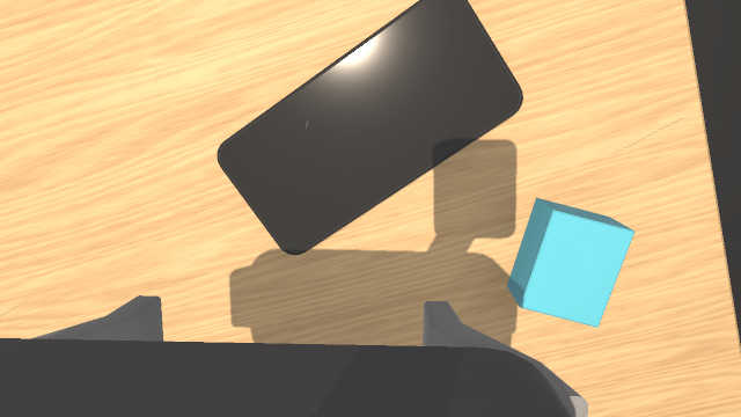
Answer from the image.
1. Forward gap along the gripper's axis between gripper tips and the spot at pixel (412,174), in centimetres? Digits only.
11.3
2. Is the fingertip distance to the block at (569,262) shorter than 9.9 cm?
nope
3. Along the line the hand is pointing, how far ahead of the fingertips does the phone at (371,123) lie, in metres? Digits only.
0.113
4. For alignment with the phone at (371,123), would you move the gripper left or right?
right
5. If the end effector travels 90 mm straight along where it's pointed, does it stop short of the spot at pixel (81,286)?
yep
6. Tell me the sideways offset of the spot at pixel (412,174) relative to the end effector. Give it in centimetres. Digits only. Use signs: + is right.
+4.6
